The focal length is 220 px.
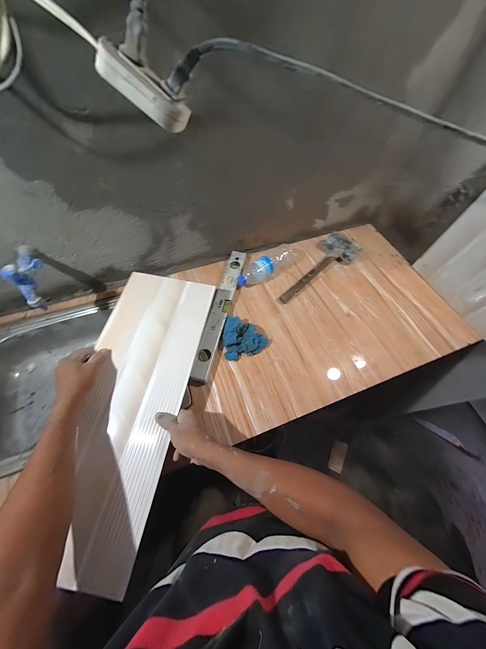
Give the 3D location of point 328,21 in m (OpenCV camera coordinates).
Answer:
(0.163, -0.576, 0.421)

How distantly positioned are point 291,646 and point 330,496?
14.9 cm

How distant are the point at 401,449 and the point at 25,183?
178.6 cm

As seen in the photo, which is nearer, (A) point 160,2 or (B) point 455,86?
(A) point 160,2

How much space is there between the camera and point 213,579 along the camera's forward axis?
0.799 ft

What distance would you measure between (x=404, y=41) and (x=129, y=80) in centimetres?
62.1

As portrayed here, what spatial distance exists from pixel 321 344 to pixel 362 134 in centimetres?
54.0

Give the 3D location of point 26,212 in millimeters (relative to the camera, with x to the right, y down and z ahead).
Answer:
(-463, -240, 475)

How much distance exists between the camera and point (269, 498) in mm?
339

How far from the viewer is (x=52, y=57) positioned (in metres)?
0.32

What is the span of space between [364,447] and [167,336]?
51.47 inches

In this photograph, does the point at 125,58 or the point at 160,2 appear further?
the point at 160,2

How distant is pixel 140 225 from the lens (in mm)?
586

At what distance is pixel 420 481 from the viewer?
113.4 cm

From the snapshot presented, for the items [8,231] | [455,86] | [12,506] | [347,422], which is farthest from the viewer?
[347,422]

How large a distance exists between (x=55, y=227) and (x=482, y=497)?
225.5 centimetres

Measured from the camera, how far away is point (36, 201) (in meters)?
0.47

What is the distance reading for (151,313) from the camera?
56.1 cm

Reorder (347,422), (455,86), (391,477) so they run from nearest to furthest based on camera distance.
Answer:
1. (455,86)
2. (391,477)
3. (347,422)

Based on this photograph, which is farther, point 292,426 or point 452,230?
point 292,426

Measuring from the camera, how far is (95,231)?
0.56m

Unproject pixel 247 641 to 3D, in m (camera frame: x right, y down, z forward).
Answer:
(0.004, 0.248, 0.174)

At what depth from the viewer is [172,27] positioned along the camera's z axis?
12.63 inches
